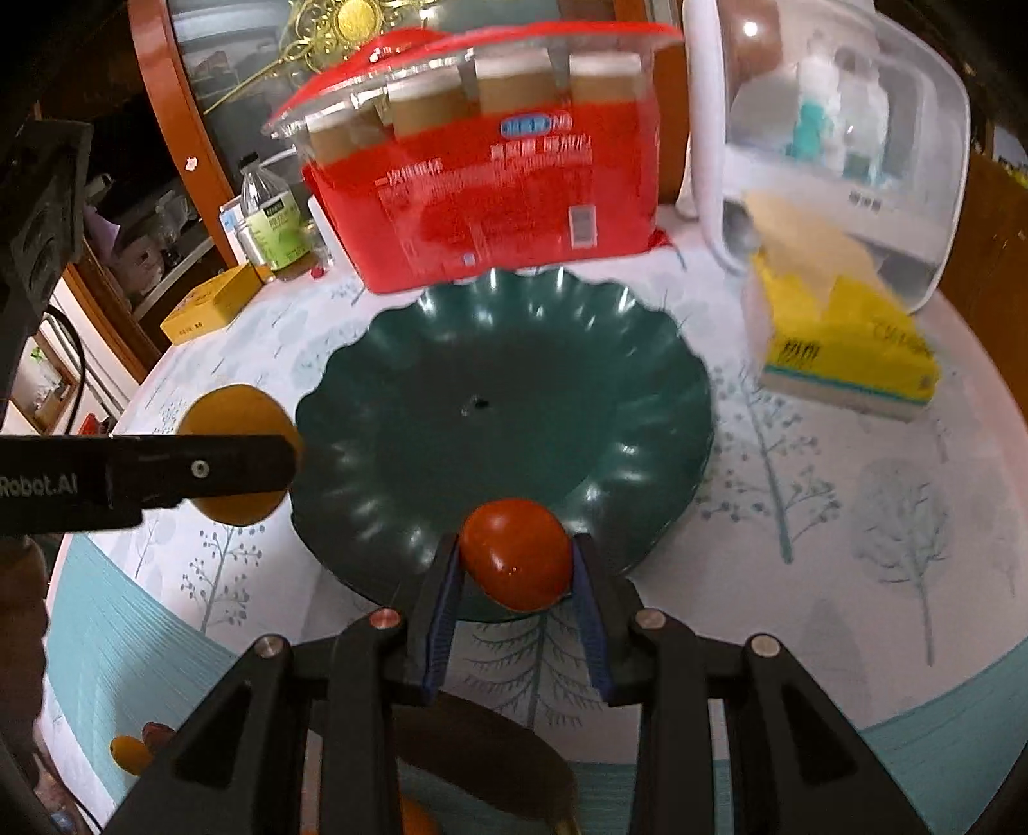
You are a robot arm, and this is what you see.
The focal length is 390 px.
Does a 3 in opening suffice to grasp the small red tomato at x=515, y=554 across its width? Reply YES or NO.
YES
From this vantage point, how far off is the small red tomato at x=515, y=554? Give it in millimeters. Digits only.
103
